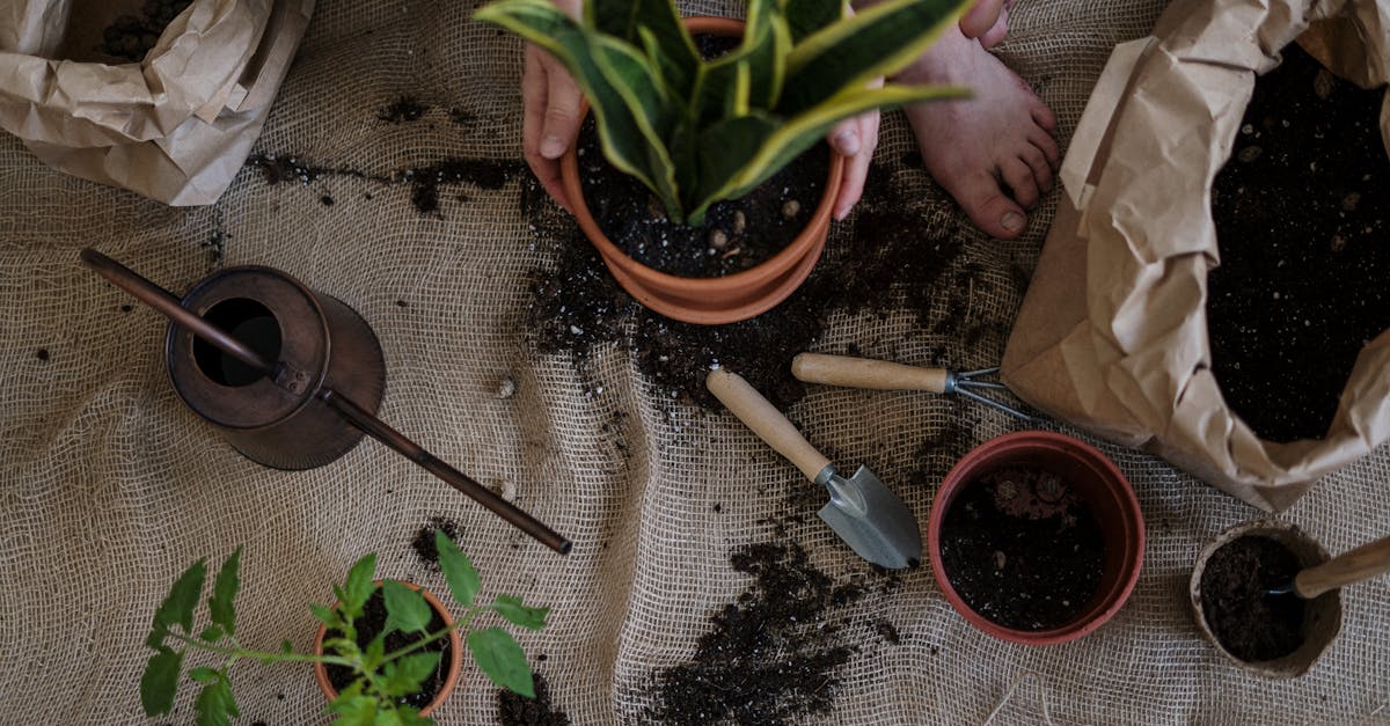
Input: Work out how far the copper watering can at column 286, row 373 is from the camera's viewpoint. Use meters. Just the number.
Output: 1.058
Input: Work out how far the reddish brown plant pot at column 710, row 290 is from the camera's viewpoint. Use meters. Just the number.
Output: 1.032
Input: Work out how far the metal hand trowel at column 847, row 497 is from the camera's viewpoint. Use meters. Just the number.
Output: 1.126
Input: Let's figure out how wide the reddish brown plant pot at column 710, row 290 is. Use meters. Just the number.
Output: 0.213
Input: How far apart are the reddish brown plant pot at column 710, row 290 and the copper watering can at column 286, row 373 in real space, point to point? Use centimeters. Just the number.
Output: 30.4
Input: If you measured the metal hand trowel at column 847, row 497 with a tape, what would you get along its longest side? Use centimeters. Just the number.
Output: 21.2
